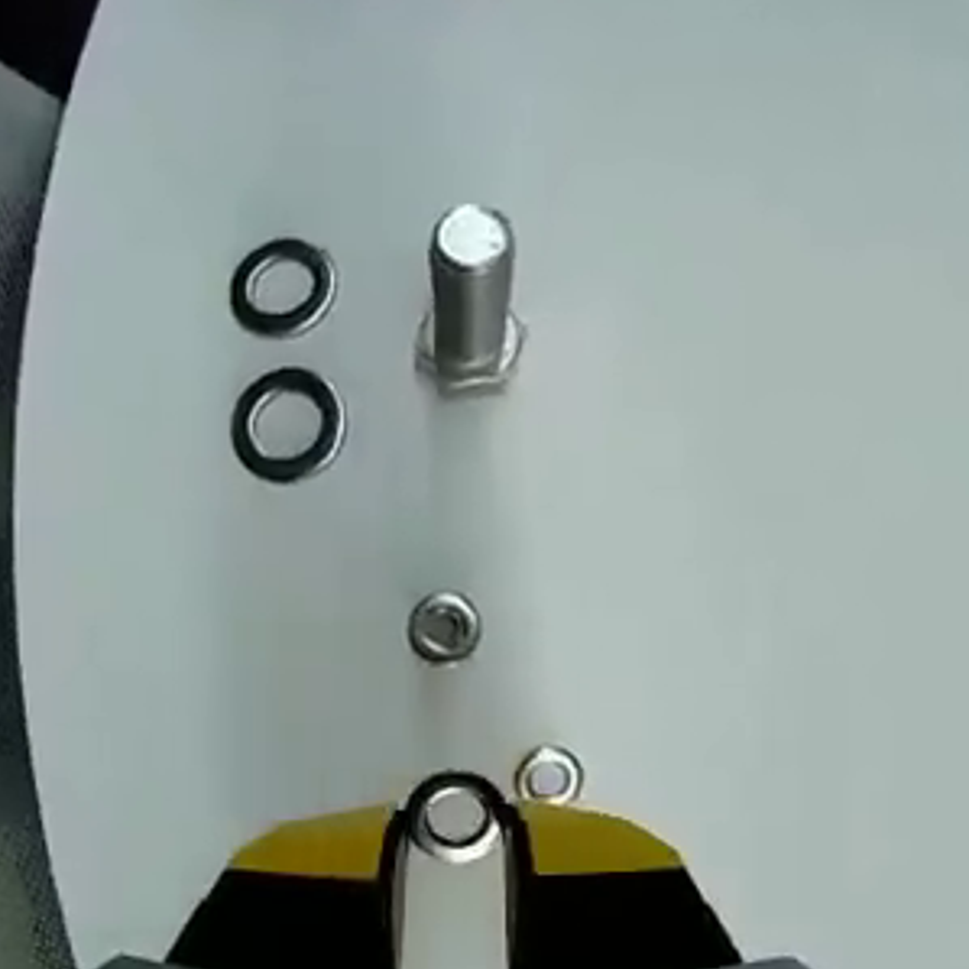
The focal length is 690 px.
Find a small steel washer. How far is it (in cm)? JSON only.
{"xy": [293, 380], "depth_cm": 20.5}
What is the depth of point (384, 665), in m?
0.190
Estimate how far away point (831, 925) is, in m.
0.165
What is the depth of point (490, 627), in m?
0.190
